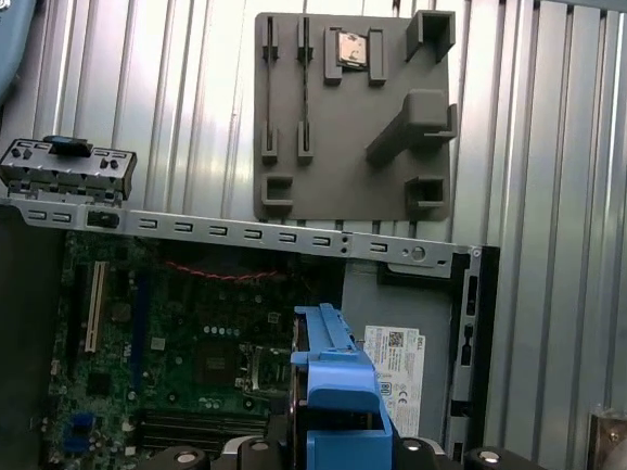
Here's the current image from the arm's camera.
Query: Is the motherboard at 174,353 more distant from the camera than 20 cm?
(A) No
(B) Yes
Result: (B) Yes
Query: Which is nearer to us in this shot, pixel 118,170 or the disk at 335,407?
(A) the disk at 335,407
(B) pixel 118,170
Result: (A) the disk at 335,407
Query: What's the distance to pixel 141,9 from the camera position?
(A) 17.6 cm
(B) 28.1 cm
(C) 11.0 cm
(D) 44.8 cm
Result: (D) 44.8 cm
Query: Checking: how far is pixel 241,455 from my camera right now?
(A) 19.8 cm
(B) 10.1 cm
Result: (B) 10.1 cm
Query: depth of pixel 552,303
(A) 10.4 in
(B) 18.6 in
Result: (B) 18.6 in
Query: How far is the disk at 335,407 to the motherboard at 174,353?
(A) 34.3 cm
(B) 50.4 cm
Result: (A) 34.3 cm
